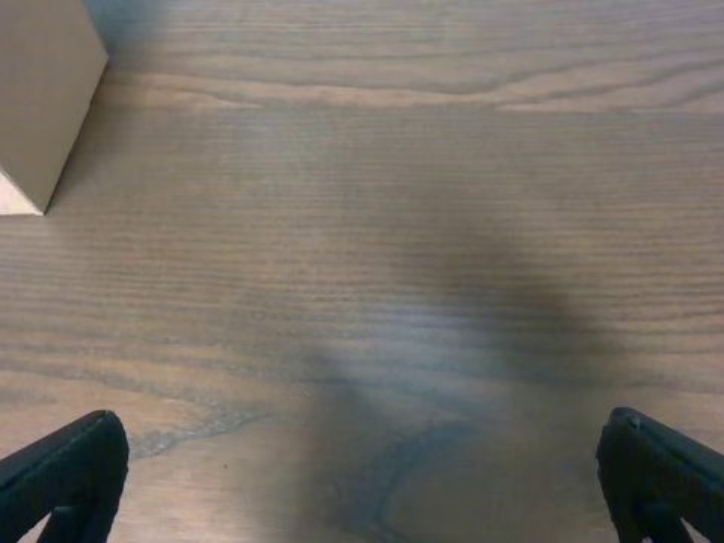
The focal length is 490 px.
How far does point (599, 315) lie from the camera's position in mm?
212

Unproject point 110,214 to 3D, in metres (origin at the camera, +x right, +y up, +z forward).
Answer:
(-0.128, 0.029, 0.247)

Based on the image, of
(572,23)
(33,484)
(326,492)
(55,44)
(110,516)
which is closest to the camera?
(33,484)

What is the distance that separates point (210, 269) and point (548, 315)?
154 millimetres

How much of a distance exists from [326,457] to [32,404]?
0.122 metres

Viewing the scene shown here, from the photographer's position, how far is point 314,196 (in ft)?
0.821

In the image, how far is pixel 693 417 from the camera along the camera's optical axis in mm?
188

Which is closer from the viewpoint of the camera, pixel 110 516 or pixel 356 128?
pixel 110 516

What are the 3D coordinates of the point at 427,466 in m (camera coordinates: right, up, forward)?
(0.024, -0.072, 0.180)

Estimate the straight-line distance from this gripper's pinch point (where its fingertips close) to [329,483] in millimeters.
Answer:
94

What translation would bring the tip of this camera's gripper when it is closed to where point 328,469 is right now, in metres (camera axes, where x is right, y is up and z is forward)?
(-0.011, -0.039, 0.086)

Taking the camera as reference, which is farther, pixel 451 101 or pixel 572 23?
pixel 572 23

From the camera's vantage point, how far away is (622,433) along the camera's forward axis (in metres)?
0.088

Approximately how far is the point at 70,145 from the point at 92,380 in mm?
144

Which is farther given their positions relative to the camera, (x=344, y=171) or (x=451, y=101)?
(x=451, y=101)

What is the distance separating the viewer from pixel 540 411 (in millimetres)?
191

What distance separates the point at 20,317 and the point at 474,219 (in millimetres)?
215

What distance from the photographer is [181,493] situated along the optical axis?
0.177m

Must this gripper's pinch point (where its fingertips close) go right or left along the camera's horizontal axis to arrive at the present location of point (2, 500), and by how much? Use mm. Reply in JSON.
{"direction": "left", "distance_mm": 47}

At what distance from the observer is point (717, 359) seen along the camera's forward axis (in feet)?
0.656

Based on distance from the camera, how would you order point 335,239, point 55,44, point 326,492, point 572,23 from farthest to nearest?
point 572,23 > point 55,44 > point 335,239 > point 326,492

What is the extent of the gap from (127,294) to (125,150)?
0.096 metres

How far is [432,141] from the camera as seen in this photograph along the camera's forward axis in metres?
0.270

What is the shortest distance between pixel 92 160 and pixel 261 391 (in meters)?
0.169

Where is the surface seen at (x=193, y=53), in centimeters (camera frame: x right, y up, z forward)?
(-11.0, 14.2, 31.6)

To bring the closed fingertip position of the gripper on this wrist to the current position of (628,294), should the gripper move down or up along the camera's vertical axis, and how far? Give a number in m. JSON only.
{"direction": "up", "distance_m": 0.024}

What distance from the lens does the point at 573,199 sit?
24.6cm
